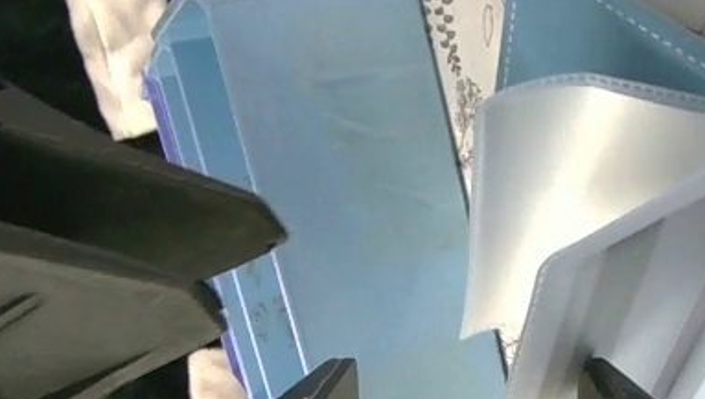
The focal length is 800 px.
Find the depth of the point at <280, 144>. (in meters) Digits only. -> 0.26
Does the point at <433, 363> sit beyond the 0.54 meters mark from the camera? -> No
At what distance from the camera does the point at <170, 57> appear, in meters? Digits only. -> 0.35
For this image, is the camera closer to the point at <50, 387> or not, when compared with the point at <216, 127>? -> Yes
Quick one: depth of the point at <700, 41>, in meters? Digits only. -> 0.15
What's the depth to the point at <188, 159>, in meters? Digits only. -> 0.40
